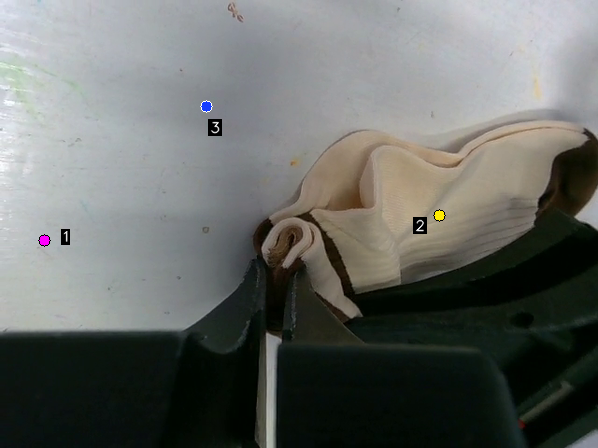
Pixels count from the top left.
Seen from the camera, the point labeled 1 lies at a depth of 12 cm.
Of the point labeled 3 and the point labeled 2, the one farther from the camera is the point labeled 2.
